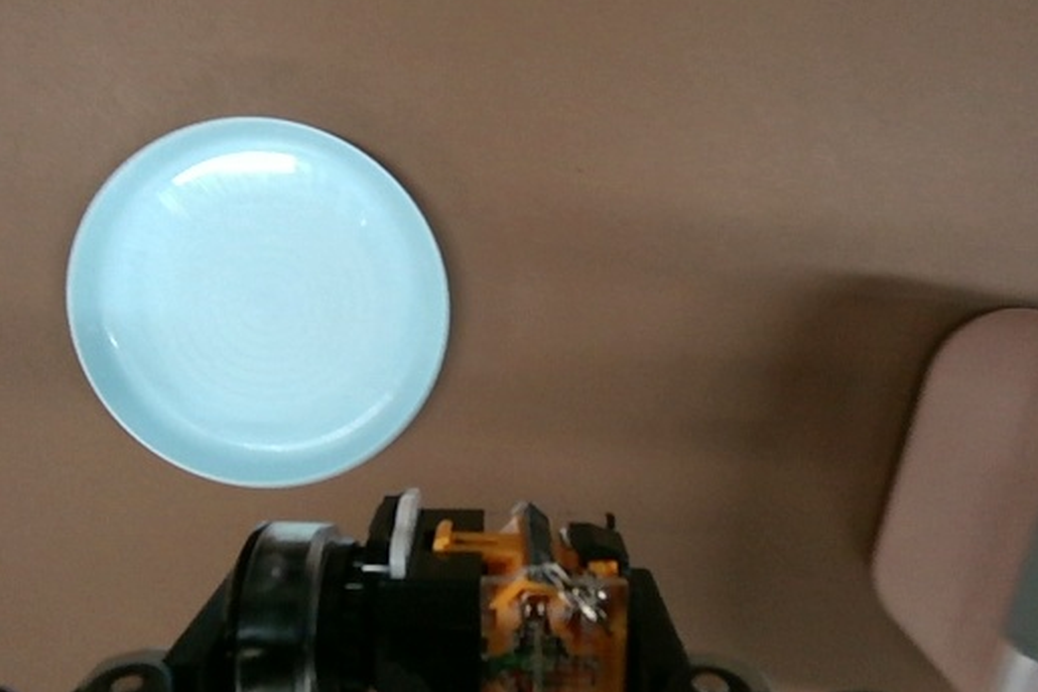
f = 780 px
In reality, the light blue plate is 7.3 inches wide.
In this image, the depth of the light blue plate is roughly 15.5 inches.
